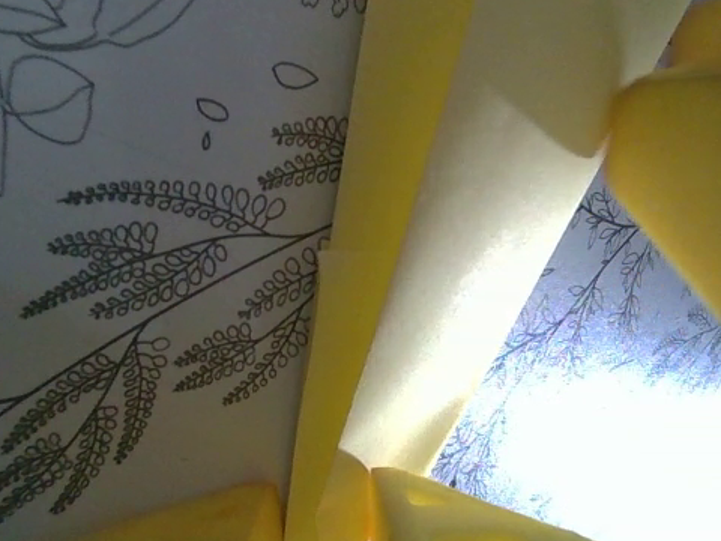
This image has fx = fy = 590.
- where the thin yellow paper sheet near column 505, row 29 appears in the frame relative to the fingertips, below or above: above
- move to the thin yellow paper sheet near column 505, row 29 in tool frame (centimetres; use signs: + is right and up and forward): (+2.6, +6.8, +2.0)
